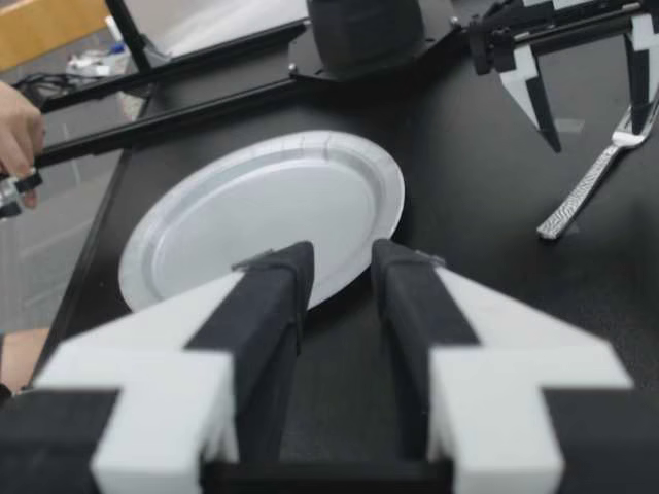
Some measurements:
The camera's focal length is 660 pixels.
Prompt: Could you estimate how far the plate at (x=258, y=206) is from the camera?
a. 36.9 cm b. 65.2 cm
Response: b

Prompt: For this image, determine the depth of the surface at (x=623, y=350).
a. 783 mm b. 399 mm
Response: b

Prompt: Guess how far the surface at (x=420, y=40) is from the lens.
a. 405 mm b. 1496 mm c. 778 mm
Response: c

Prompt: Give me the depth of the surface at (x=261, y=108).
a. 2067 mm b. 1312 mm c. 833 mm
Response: c

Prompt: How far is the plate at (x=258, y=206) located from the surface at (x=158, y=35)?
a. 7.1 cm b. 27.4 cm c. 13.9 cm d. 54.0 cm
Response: d

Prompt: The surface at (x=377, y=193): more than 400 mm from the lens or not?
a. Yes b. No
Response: a

